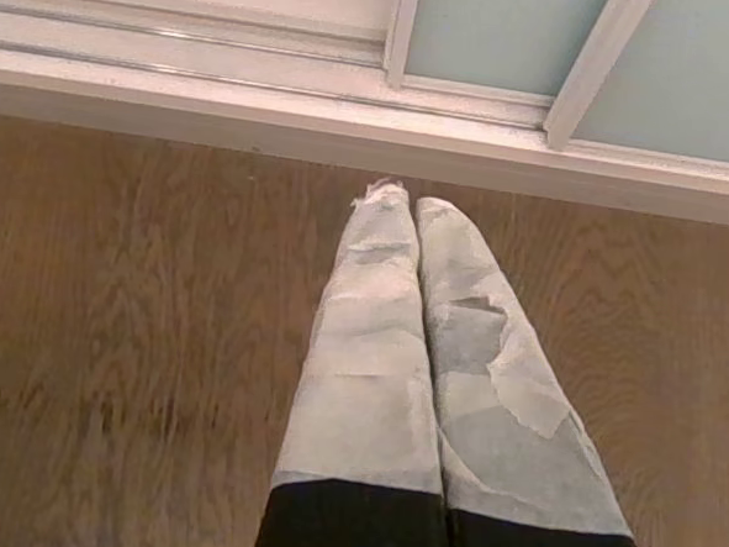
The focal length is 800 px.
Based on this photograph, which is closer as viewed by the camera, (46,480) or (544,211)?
(46,480)

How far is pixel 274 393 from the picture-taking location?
0.672 meters

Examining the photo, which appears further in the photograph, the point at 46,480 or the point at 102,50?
the point at 102,50

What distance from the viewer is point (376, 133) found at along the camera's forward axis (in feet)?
2.326

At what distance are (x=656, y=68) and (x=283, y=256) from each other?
345mm

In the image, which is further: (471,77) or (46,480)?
(471,77)

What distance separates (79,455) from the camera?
2.104 feet

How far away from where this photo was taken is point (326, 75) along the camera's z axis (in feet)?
2.333

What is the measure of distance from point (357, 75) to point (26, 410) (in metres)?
0.405

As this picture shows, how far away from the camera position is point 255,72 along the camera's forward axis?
2.316ft

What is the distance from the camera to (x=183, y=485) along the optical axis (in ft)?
2.101

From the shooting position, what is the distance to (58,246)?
703 millimetres

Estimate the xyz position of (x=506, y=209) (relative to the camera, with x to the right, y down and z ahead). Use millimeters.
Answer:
(132, -61, 752)

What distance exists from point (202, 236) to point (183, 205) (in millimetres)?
37

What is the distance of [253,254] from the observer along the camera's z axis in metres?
0.715

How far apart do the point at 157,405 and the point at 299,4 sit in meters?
0.382

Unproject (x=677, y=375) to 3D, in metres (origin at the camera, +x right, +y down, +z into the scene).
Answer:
(0.275, 0.090, 0.707)

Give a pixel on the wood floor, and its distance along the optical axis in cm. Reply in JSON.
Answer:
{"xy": [36, 371], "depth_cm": 66.3}
